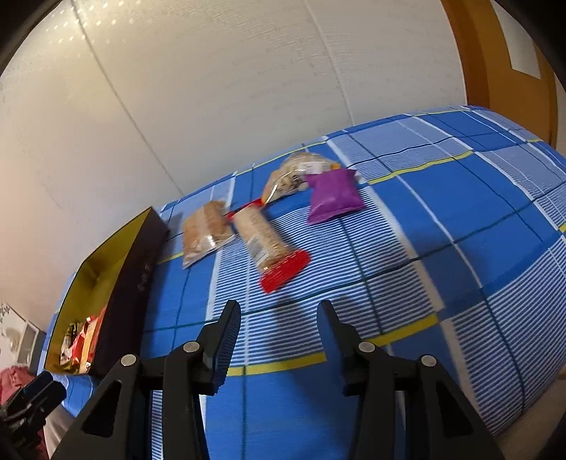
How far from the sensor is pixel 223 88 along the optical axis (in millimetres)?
308

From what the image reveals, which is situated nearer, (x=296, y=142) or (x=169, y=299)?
(x=169, y=299)

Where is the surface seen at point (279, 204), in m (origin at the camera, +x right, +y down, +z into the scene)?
(0.001, -0.049, 0.252)

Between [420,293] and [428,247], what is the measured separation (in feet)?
0.134

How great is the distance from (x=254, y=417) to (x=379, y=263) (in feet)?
0.453

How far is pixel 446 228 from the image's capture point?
0.453ft

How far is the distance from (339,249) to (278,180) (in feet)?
0.388

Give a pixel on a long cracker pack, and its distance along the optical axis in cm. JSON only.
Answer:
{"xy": [265, 243], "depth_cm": 17.6}

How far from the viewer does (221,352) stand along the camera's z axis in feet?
0.249

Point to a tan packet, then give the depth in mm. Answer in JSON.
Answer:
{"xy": [204, 234], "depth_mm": 239}

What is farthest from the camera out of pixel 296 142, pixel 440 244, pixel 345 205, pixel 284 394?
pixel 296 142

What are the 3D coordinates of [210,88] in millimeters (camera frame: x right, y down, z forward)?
(-123, -286, 305)

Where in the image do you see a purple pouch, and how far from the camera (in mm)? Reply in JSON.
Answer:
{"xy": [333, 194], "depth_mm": 189}

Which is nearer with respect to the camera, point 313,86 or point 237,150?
point 313,86

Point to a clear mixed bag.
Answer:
(296, 174)

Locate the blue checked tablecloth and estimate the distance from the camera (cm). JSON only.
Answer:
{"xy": [442, 219], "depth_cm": 14.5}

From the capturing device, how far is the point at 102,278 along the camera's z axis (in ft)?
1.167

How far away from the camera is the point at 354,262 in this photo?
0.159m

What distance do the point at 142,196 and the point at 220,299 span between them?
15.78 inches

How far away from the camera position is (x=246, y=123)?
0.363 m

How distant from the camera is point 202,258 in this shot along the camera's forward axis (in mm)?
242

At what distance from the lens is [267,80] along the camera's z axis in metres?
0.308
